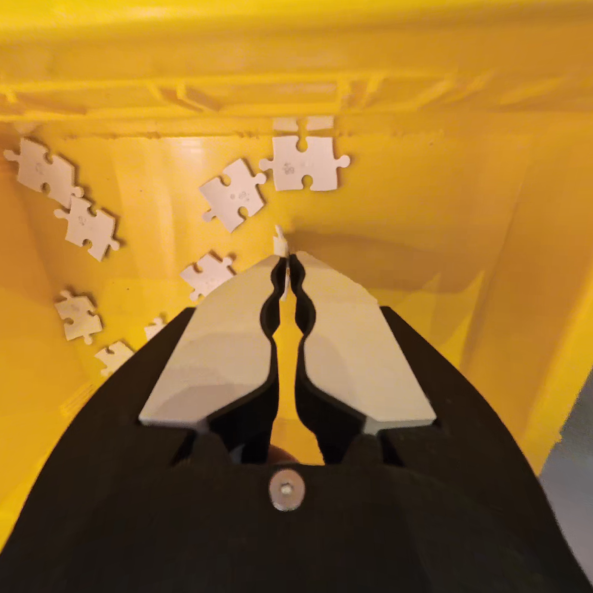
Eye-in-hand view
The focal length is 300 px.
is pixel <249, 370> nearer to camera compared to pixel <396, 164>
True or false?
true

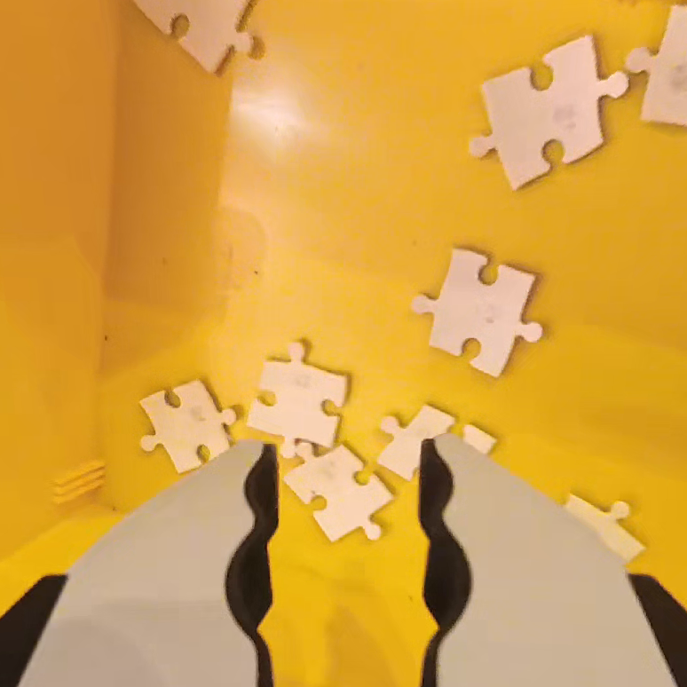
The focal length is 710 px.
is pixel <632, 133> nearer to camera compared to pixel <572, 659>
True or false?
false

